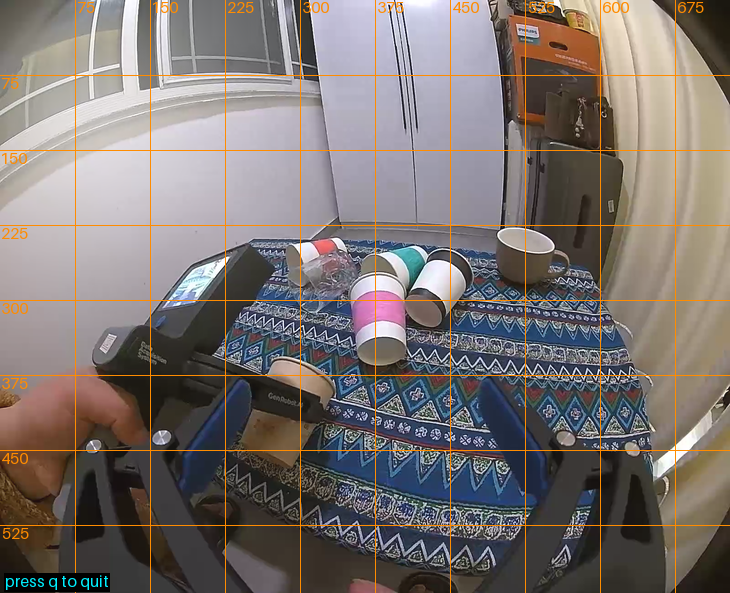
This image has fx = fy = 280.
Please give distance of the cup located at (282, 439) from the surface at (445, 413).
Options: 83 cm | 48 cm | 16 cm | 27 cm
16 cm
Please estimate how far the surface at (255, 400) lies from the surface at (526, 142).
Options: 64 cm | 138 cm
138 cm
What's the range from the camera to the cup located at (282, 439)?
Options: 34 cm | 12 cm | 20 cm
20 cm
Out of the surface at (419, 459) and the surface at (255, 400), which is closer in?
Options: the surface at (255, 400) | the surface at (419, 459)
the surface at (255, 400)
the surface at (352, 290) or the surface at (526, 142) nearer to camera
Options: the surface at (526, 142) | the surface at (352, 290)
the surface at (352, 290)
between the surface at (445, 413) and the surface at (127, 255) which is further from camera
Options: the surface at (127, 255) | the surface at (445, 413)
the surface at (127, 255)
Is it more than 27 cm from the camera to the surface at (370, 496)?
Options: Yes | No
No
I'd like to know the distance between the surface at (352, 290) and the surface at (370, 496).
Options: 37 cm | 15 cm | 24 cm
24 cm
